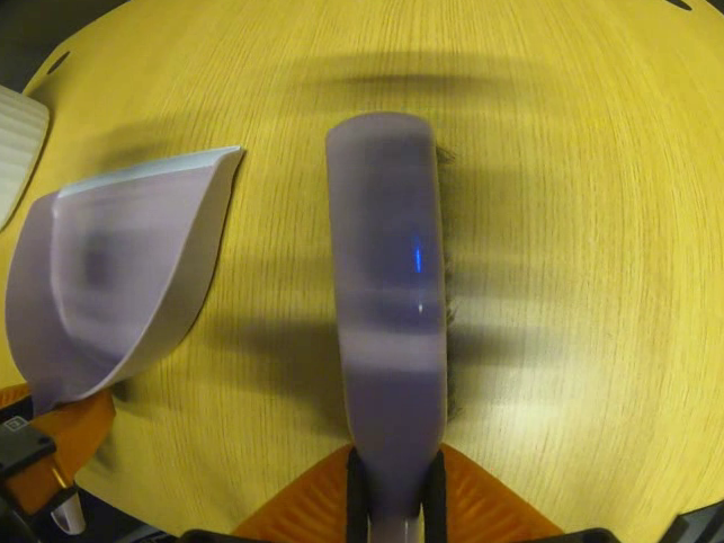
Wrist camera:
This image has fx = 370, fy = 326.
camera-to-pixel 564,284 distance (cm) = 14.4
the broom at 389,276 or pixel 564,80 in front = broom at 389,276
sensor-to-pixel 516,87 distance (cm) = 15.5
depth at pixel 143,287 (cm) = 18.7
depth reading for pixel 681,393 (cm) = 12.4
